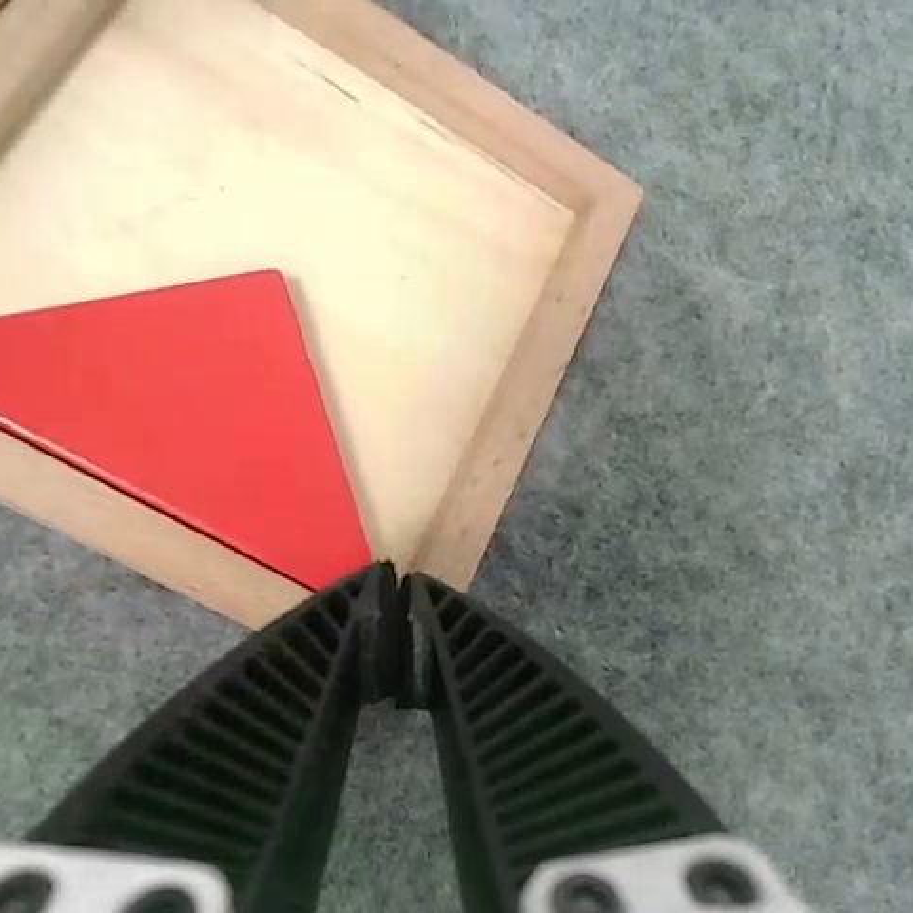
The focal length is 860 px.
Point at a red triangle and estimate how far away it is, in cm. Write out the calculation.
Position in the image: (143, 409)
Endpoints: (102, 480), (207, 280)
Size in pixels = √((207 − 102)² + (480 − 280)²) = 226 px
True size ≈ 4.1 cm
Depth = focal length × true size / size in pixels = 860 × 4.1 / 226 = 15.6 cm
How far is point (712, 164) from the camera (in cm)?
21.0
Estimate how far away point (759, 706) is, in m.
0.185
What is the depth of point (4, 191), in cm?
15.3
